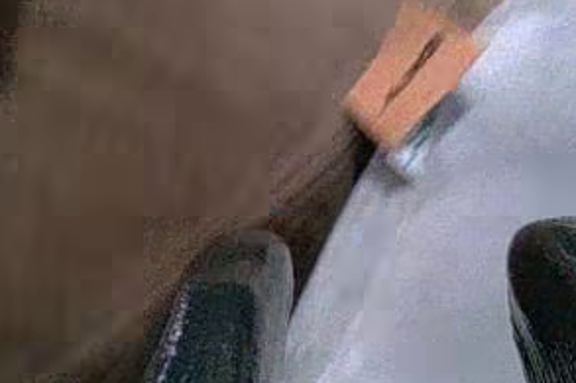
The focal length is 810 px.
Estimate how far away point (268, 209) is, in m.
0.27
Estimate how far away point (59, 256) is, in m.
0.25
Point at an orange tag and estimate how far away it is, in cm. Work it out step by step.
Position in the image: (411, 75)
Opposite edges: (368, 136), (449, 18)
Span in pixels = sqrt((449 - 368)**2 + (136 - 18)**2) = 143 px
True span ~ 4.8 cm
Distance from the camera = focal length * true span / span in pixels = 810 * 4.8 / 143 = 27.2 cm
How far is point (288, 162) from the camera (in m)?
0.27
